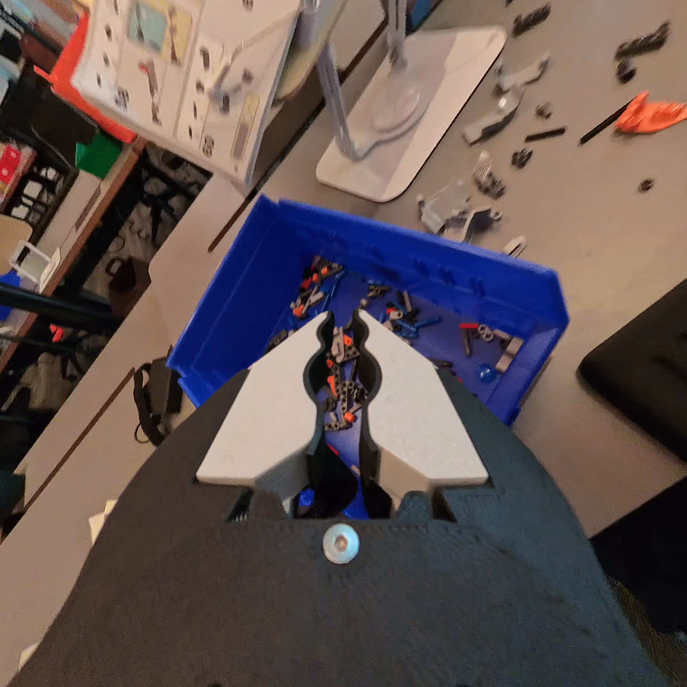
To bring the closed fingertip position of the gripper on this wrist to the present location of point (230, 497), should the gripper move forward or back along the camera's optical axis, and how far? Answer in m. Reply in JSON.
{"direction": "back", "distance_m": 0.092}

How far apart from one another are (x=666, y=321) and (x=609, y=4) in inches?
12.55

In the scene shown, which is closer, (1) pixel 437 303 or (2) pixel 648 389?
(2) pixel 648 389

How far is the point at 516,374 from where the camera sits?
0.618 feet

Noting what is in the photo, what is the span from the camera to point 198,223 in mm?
573

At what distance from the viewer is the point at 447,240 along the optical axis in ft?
0.592

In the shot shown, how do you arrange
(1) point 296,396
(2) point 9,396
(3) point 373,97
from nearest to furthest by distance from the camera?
(1) point 296,396 < (3) point 373,97 < (2) point 9,396

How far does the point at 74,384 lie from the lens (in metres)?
2.564

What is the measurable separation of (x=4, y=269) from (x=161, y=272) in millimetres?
1619

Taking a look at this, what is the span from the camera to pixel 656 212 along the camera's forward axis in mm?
213

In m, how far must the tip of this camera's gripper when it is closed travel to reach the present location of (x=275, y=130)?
0.530

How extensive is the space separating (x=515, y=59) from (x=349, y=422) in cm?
41.9

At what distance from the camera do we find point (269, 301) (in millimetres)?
359

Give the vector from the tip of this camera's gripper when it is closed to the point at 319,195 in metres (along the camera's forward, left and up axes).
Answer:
(0.258, 0.034, 0.194)

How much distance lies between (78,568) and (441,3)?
107.2 centimetres

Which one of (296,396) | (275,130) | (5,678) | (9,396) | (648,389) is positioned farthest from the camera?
(9,396)

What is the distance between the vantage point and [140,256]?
2.365m

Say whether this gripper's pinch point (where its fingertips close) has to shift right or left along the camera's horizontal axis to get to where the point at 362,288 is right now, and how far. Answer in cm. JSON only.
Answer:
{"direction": "right", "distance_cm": 2.2}

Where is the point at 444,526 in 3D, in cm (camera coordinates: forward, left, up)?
(5.1, -1.8, -3.3)

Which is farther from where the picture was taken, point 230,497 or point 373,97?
point 373,97

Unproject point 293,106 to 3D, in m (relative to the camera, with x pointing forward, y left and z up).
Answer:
(0.504, 0.087, 0.414)

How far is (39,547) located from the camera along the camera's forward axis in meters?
0.629

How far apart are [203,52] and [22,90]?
9.169 feet

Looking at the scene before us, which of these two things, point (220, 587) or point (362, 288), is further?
point (362, 288)

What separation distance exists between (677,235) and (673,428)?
13.7 cm

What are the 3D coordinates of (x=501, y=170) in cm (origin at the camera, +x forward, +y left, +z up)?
(28.2, -15.5, 17.0)

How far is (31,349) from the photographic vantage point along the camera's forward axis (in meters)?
1.715
